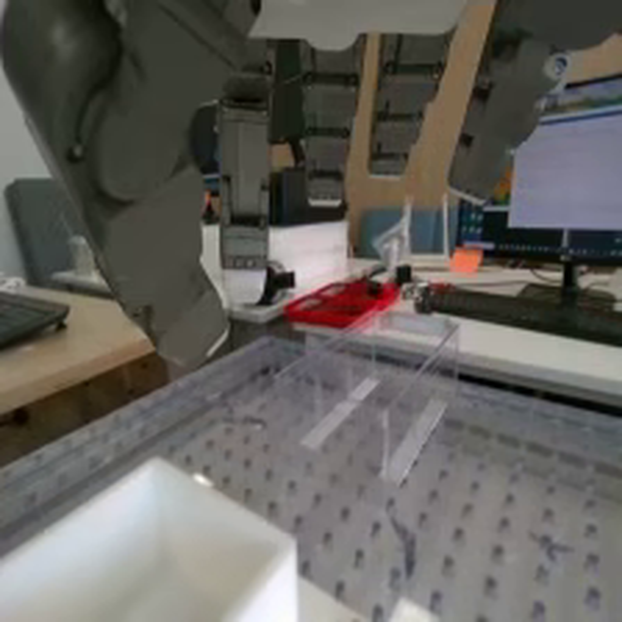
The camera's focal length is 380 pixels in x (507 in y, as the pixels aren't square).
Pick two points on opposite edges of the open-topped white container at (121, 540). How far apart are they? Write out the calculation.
True size ~ 12.4 cm
Opposite edges: (29, 540), (292, 540)
Size in pixels = 292 - 29 = 263 px
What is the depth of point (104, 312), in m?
0.833
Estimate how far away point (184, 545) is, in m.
0.217
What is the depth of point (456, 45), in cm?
258.7
